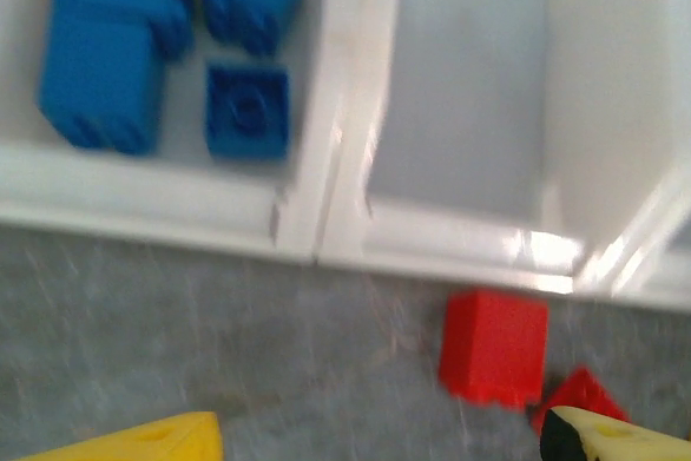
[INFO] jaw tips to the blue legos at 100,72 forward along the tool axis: 10 centimetres
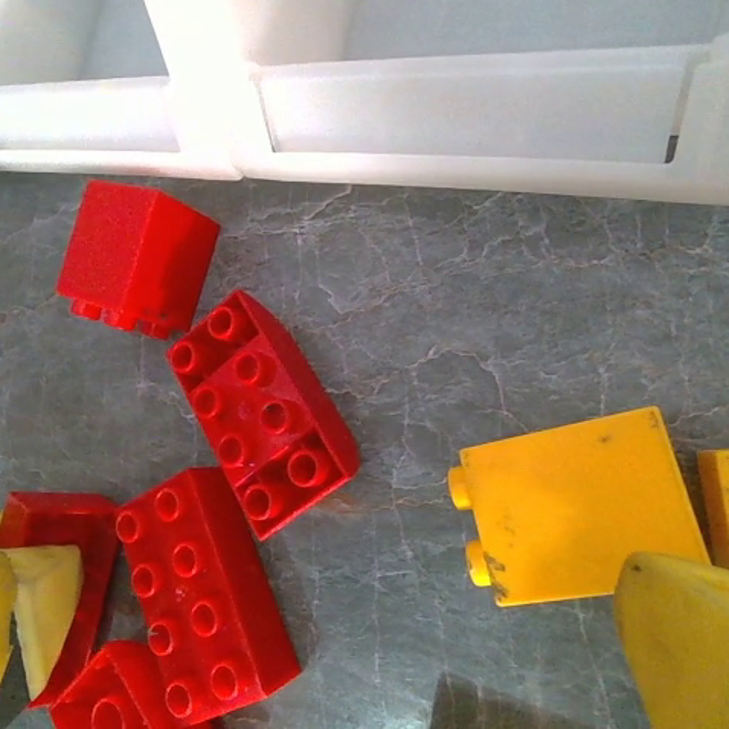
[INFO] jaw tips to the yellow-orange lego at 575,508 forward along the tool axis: 2 centimetres
